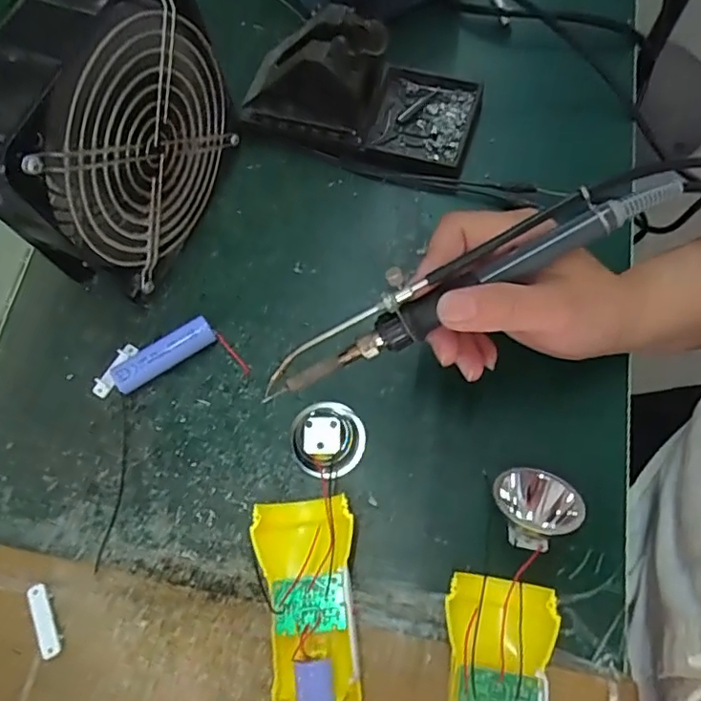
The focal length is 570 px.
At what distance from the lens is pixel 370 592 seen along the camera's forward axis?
11.94 inches

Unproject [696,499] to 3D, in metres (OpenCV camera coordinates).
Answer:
(0.164, 0.070, 0.274)

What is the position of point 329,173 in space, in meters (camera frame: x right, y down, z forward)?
(-0.014, -0.120, 0.385)

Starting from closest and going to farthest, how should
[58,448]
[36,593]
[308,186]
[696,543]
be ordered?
[696,543] < [36,593] < [58,448] < [308,186]

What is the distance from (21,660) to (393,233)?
318 mm

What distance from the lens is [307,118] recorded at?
37.2 cm

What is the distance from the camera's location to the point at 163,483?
0.327 metres

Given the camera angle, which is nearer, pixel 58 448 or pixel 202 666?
pixel 202 666

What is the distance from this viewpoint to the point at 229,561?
312 mm

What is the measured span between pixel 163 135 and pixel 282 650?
274 millimetres

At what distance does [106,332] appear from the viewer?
35.5cm

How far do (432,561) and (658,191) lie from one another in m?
0.211

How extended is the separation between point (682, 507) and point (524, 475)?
0.076 meters

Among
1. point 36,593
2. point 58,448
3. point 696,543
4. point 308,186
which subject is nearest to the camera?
point 696,543

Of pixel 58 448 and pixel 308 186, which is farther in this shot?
pixel 308 186

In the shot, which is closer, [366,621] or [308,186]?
[366,621]

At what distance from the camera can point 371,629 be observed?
29.3 centimetres

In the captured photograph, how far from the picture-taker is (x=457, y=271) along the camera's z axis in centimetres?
26.1

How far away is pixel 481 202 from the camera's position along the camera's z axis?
376 mm

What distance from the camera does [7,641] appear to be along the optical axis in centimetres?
29.6

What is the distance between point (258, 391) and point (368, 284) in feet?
0.315

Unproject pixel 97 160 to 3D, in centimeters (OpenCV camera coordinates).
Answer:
(-12.1, -9.1, 26.9)

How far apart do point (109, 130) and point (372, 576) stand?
26.2 centimetres
